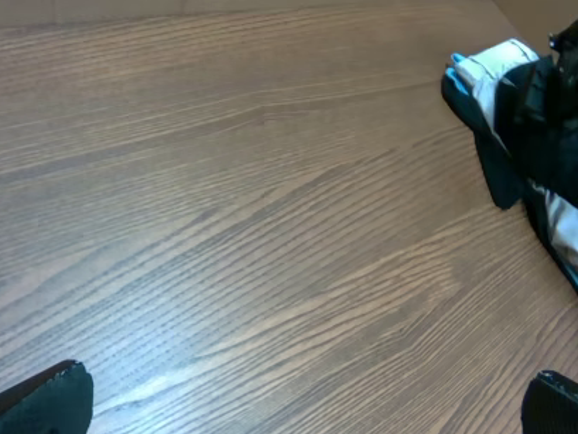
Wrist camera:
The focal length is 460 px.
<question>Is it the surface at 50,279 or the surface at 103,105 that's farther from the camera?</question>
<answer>surface at 103,105</answer>
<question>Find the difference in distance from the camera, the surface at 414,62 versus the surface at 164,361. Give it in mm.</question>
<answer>333</answer>
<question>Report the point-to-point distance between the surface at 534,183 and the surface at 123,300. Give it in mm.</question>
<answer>558</answer>
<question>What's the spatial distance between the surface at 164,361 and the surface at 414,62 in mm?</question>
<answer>568</answer>
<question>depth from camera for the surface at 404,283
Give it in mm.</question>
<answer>495</answer>
